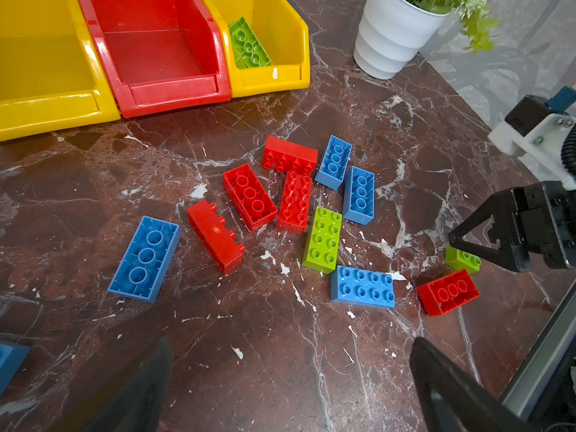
<question>To put the blue studded plastic brick at pixel x=138, y=278 at the image centre by sliding the object itself, should it move left or right?</question>
<answer>right</answer>
<question>Which direction of camera yaw, left or right, would take the blue studded plastic brick at pixel x=138, y=278 farther from the middle of the image?</question>
<answer>right</answer>
